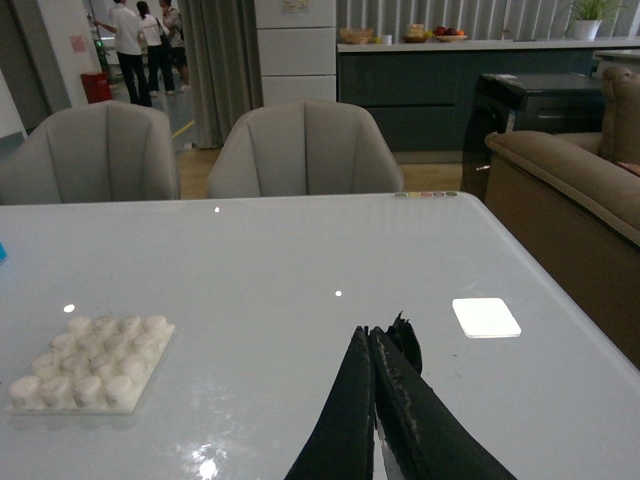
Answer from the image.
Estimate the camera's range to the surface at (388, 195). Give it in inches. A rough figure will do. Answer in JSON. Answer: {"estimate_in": 35}
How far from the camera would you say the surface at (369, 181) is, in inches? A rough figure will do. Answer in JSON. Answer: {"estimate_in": 38}
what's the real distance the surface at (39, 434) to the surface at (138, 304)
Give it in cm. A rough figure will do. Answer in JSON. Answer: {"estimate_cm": 20}
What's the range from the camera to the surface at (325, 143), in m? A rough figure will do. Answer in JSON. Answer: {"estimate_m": 1.01}
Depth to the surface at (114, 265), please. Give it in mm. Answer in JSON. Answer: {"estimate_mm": 650}
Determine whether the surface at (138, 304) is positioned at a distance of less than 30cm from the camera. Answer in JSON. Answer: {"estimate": false}
